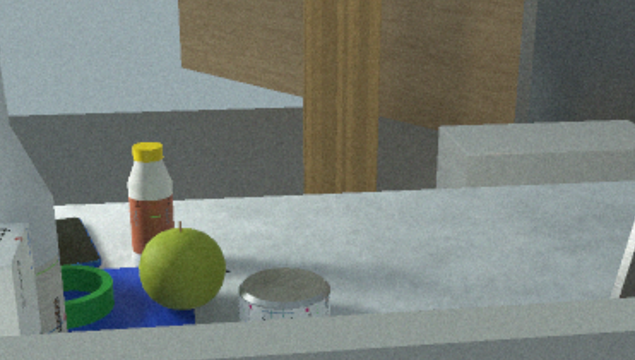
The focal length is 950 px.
Which has the larger depth value, the surface at (207, 266) or the surface at (41, 228)? Tell me briefly.
The surface at (207, 266), I'd say.
Check which of the can near (283, 295) and the surface at (613, 247) is farther from the camera. Tell me briefly.
the surface at (613, 247)
is the bottle near (149, 196) further away than 50 centimeters from cam
True or false?
true
